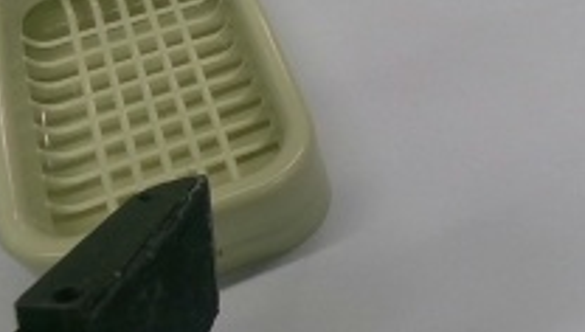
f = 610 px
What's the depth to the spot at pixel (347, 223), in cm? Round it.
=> 19 cm
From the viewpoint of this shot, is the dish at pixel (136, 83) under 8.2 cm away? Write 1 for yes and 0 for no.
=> 0
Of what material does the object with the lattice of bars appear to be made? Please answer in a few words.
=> Moulded plastic
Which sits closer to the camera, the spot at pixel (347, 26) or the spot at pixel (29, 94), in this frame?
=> the spot at pixel (29, 94)
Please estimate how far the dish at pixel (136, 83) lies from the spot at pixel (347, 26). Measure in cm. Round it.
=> 8 cm
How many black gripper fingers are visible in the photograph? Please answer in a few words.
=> One gripper finger
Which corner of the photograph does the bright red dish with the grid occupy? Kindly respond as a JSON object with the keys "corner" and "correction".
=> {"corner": "upper left", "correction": "The dish with the grid is not bright red; it is a pale yellowish green."}
